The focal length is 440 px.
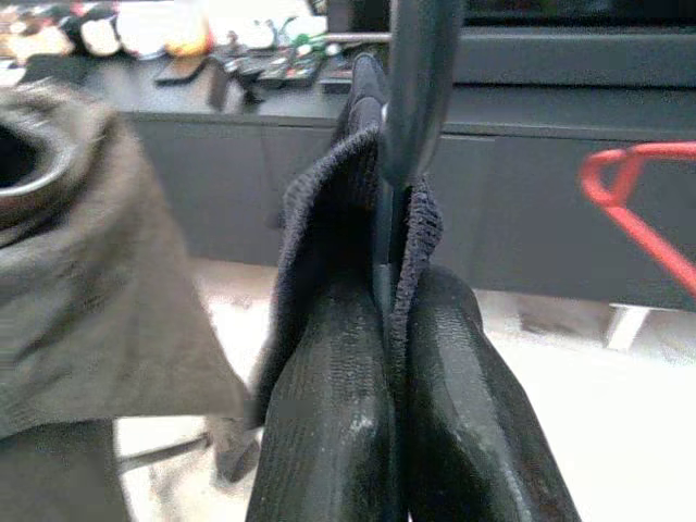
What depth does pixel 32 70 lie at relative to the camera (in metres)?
0.837

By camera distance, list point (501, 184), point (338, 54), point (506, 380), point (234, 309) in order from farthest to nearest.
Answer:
1. point (234, 309)
2. point (338, 54)
3. point (501, 184)
4. point (506, 380)

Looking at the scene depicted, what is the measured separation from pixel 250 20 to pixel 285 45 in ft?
0.313

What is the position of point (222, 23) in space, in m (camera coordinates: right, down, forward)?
(-0.274, -0.503, 0.930)

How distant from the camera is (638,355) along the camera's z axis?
0.877 metres

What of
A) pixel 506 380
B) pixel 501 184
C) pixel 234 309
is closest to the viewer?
pixel 506 380

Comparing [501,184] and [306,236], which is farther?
[501,184]

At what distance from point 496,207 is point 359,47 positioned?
0.400 meters

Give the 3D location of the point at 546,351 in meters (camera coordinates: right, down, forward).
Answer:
(0.404, 0.191, 0.903)

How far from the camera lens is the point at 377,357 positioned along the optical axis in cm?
6.2

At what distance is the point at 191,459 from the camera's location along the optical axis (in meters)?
0.805

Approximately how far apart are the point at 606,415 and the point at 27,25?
1.364 metres

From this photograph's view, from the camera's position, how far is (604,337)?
91.4 cm

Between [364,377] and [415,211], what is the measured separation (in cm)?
2.9

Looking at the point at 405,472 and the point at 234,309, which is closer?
the point at 405,472

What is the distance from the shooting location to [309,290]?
0.080 meters

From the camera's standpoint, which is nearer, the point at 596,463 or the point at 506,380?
the point at 506,380

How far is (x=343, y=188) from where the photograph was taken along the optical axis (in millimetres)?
78

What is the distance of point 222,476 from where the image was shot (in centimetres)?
77.8

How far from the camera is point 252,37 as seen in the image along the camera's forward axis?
2.944 feet

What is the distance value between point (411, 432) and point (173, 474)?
0.874 metres

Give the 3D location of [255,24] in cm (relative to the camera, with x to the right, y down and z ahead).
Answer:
(-19.8, -48.6, 90.3)

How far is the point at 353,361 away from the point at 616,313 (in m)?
1.045
